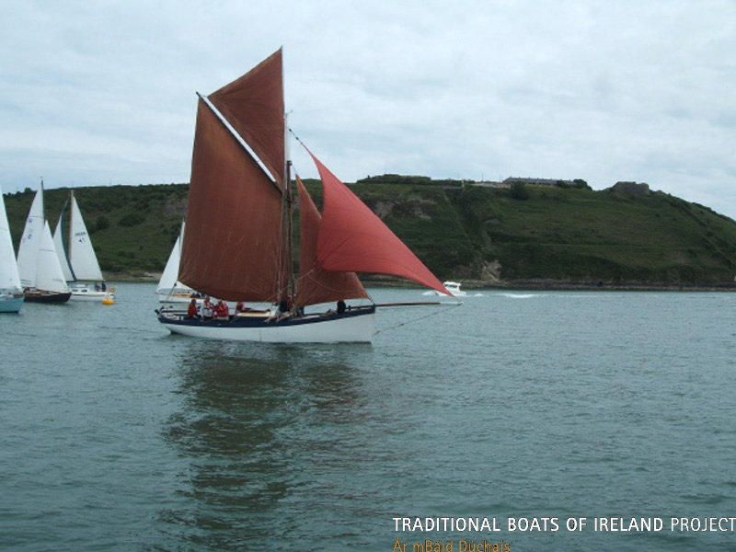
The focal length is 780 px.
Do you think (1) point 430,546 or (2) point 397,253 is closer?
(1) point 430,546

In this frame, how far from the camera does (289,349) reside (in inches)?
1565

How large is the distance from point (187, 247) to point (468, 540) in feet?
109

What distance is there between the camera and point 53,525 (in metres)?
14.0

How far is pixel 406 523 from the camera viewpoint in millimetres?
14555

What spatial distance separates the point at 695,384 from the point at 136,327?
3684 cm

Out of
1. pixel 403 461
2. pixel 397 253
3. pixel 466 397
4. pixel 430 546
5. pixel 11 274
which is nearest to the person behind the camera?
pixel 430 546

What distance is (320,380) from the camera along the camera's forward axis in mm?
30203

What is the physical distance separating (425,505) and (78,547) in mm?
6502

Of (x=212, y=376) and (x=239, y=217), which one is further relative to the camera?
(x=239, y=217)

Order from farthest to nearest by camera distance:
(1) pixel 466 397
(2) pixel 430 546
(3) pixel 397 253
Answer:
1. (3) pixel 397 253
2. (1) pixel 466 397
3. (2) pixel 430 546

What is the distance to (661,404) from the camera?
27.1 m

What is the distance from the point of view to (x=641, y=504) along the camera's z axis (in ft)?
52.0

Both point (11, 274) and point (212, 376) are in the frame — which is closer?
point (212, 376)

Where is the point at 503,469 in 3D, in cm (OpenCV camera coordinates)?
(316, 451, 1809)

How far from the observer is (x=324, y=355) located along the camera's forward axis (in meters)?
37.6

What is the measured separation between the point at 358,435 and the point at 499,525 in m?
7.06

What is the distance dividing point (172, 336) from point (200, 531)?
111 feet

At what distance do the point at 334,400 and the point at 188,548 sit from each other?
13040 mm

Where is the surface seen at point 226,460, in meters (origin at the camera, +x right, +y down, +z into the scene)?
(-3.34, 4.37, 18.42)

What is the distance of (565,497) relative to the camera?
16188 mm

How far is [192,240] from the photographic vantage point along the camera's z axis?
43.7 meters

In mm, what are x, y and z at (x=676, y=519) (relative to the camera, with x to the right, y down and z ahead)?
(5999, 4730, 15117)
